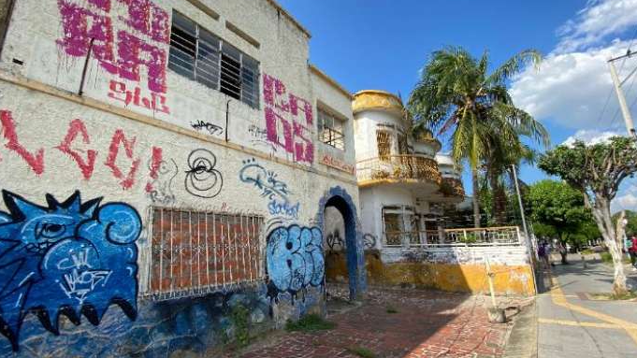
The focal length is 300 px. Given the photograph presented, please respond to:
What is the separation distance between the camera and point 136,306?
410 cm

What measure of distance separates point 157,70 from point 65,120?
1.68m

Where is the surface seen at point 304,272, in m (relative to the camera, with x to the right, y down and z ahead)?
(-0.33, 2.21, 7.12)

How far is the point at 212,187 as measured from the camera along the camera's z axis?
541 cm

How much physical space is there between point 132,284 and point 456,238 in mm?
10385

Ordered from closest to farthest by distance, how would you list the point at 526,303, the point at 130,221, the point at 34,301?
the point at 34,301 < the point at 130,221 < the point at 526,303

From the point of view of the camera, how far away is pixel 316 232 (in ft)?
25.5

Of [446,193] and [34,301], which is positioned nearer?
[34,301]

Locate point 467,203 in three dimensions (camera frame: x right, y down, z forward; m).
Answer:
(10.18, 1.67, 20.77)

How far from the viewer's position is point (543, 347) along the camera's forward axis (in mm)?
4938

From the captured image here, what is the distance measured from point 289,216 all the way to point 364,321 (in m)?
3.07

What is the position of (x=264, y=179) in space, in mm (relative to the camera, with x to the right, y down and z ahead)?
(-1168, 22, 6520)

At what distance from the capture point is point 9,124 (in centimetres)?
344

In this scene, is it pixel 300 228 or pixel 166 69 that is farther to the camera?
pixel 300 228

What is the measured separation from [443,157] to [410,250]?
38.0 feet

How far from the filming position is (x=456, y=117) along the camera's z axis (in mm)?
13967

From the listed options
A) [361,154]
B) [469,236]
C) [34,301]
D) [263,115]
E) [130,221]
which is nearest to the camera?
[34,301]

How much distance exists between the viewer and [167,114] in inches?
198

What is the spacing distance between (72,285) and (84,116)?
218cm

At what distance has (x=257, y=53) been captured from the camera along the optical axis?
7.21 meters

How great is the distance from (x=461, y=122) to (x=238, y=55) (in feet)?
33.3

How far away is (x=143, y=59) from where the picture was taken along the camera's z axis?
16.1 feet

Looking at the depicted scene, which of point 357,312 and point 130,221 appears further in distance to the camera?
point 357,312
